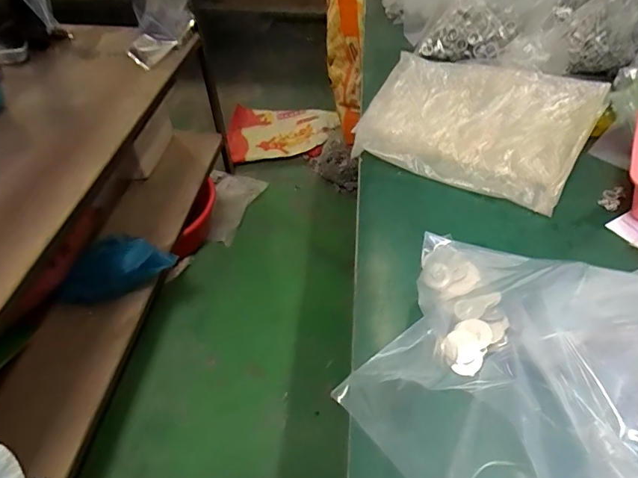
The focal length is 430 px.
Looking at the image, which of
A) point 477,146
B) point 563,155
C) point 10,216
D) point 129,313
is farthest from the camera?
point 129,313

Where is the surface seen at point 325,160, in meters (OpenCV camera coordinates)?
(0.024, -0.299, 1.653)

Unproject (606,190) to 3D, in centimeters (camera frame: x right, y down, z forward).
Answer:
(43.9, -7.4, 65.8)

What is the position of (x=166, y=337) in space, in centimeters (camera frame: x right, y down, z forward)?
(-44.4, 29.0, 126.2)

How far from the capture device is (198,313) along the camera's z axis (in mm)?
1311

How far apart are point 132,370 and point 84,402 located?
16.3 centimetres

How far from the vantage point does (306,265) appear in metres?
1.409

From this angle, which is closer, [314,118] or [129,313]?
[129,313]

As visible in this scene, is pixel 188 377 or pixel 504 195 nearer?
pixel 504 195

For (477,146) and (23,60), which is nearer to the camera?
(477,146)

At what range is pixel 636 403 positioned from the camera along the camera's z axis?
15.80 inches

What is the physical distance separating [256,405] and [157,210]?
2.104 feet

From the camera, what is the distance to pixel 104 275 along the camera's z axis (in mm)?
1071

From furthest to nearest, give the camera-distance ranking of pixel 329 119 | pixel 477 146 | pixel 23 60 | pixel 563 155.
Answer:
pixel 329 119 → pixel 23 60 → pixel 477 146 → pixel 563 155

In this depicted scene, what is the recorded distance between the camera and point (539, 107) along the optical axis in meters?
0.681

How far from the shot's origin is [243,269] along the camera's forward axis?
1.430 meters

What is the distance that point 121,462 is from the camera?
1.027 metres

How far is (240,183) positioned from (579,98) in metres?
1.282

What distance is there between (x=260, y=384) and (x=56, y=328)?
0.531 metres

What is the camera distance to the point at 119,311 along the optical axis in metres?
1.085

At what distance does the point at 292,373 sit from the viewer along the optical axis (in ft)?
3.957

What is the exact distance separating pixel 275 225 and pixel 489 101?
98.1 centimetres

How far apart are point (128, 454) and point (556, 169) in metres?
1.103
